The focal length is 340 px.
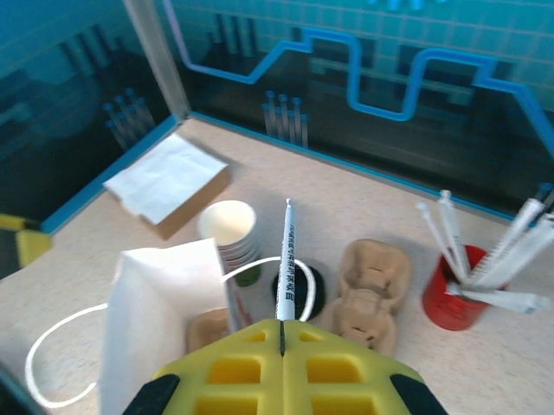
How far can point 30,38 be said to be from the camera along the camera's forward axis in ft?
2.18

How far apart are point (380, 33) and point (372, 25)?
0.02 m

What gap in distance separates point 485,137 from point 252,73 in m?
0.51

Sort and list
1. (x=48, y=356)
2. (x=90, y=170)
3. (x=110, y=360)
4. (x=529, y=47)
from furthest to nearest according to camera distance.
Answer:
(x=90, y=170)
(x=48, y=356)
(x=529, y=47)
(x=110, y=360)

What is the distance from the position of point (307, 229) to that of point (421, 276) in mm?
234

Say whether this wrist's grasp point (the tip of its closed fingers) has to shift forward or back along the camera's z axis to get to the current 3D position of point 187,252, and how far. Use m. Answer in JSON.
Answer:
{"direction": "forward", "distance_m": 0.308}

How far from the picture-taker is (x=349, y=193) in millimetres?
758

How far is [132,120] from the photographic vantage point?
932 millimetres

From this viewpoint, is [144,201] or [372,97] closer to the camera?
[372,97]

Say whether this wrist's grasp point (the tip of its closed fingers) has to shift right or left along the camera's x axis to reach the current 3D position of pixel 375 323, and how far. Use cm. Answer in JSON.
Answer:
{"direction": "right", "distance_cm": 14.1}

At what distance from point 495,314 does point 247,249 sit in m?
0.43

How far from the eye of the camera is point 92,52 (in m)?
0.77

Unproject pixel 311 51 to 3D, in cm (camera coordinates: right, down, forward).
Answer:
(6.6, -32.0, 67.7)

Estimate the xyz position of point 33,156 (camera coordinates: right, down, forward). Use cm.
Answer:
(-54.6, -12.3, 74.8)

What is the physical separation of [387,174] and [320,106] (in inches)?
8.60

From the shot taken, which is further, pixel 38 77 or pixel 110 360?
pixel 38 77

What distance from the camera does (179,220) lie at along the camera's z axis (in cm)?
73.3

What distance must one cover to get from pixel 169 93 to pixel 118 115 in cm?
16.8

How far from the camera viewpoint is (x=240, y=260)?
0.54 m

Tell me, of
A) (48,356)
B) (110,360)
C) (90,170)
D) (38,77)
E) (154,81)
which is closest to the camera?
(110,360)

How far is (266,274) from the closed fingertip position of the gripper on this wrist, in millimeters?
568

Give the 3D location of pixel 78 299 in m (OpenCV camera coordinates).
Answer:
(-0.395, 0.175, 0.664)

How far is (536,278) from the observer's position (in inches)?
23.21

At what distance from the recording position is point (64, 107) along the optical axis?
76.6 cm

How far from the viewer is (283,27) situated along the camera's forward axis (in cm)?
67.0

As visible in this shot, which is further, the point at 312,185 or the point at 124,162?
the point at 124,162

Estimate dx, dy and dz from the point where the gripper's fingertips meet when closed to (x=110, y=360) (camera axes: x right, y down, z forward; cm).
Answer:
(-16.8, 11.4, 24.0)
